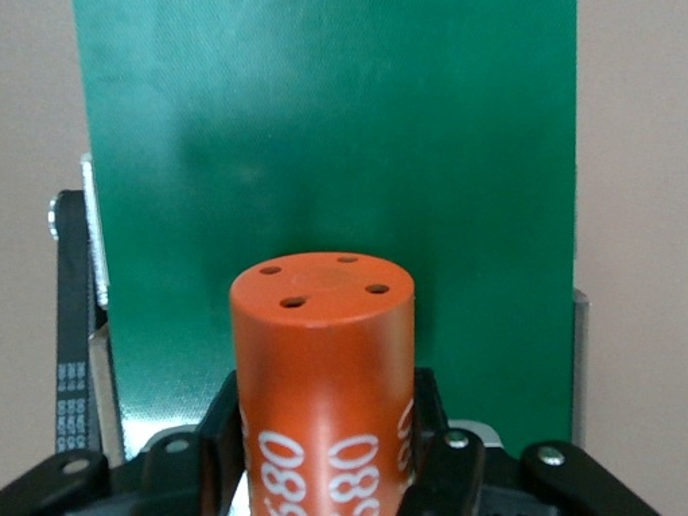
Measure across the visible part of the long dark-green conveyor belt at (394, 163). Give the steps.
True size ≈ 14.4 cm
Endpoints: (93, 163), (574, 163)
Apparent size = 574 - 93 = 481 px
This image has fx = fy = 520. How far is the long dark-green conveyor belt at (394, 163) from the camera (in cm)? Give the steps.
Distance = focal length × true size / apparent size = 520 × 14.4 / 481 = 15.6 cm
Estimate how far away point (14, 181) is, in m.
0.217
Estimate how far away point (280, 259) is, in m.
0.149
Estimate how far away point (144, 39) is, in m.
0.148
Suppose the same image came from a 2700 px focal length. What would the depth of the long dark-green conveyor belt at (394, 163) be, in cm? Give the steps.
Distance = focal length × true size / apparent size = 2700 × 14.4 / 481 = 80.8 cm
